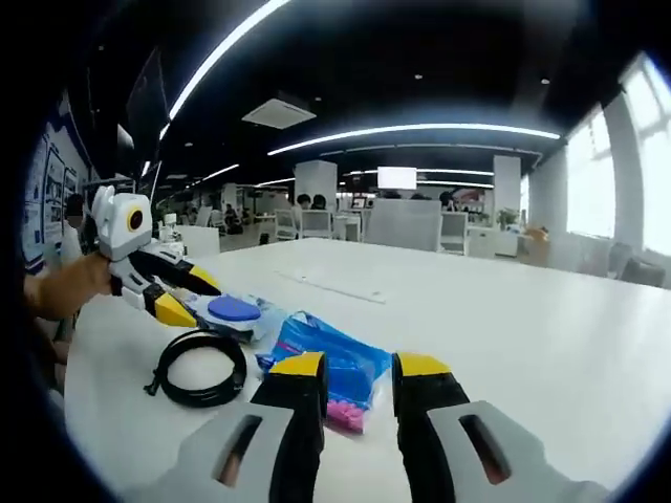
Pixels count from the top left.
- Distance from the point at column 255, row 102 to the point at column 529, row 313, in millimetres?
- Close to 3784 millimetres.
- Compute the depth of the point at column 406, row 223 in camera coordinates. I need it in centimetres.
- It's roughly 136.9 centimetres from the lens.
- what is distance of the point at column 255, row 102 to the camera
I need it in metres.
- 2.545 metres, roughly.
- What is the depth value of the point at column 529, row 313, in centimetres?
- About 33.7 centimetres.
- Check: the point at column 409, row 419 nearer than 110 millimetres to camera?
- yep
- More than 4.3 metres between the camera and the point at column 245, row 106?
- nope
